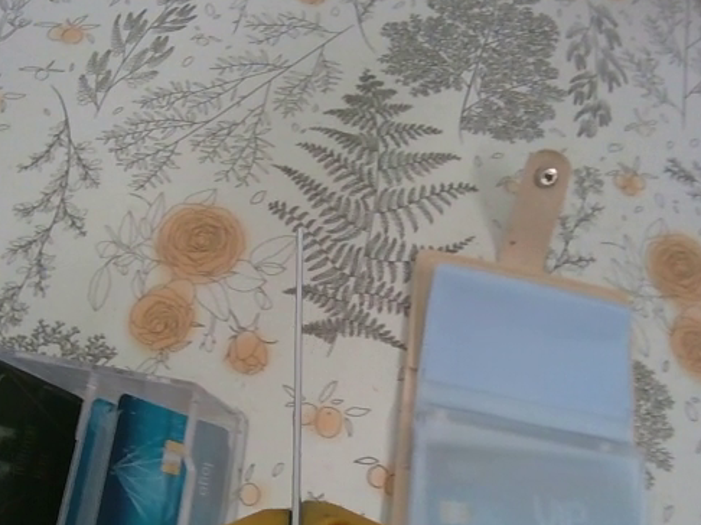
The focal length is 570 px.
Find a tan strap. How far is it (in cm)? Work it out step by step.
Location: (547, 172)
Edges: (519, 269), (553, 151)
Size in the image = √((553 − 519)² + (269 − 151)²) = 123 px
Actual size ≈ 5.5 cm
Depth = focal length × actual size ÷ size in the image = 570 × 5.5 ÷ 123 = 25.5 cm
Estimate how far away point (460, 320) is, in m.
0.247
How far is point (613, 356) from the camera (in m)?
0.253
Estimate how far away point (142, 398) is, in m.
0.188
